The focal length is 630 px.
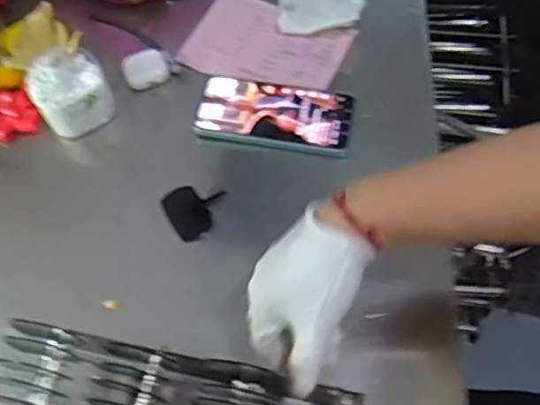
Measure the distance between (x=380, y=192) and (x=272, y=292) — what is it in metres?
0.101

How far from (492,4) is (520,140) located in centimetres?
98.5

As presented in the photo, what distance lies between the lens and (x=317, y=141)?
2.071ft

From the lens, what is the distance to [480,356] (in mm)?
1312

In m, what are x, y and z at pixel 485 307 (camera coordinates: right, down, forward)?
(0.420, 0.202, 1.267)

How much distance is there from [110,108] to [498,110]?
0.802 meters

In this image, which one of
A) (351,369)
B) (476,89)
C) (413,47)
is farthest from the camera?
(476,89)

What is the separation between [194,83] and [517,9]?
0.852m

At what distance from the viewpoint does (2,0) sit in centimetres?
78.2

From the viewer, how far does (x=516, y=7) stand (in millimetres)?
1258

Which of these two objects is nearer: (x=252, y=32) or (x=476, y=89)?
(x=252, y=32)

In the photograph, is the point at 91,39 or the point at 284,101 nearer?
the point at 284,101

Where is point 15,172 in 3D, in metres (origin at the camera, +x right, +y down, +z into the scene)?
(-0.337, -0.040, 0.809)

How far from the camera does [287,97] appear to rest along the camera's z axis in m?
0.658

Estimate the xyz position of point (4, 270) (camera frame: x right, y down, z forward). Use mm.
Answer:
(-355, 89, 826)

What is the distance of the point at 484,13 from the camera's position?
4.323ft

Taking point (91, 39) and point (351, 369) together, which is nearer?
point (351, 369)

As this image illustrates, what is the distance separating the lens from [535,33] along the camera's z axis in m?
1.339

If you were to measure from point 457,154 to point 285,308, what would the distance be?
6.12 inches

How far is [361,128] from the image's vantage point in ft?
2.114

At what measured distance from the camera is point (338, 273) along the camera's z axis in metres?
0.427

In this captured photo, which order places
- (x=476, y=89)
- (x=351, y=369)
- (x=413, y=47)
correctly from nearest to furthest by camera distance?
(x=351, y=369) < (x=413, y=47) < (x=476, y=89)

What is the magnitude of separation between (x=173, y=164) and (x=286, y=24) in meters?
0.215
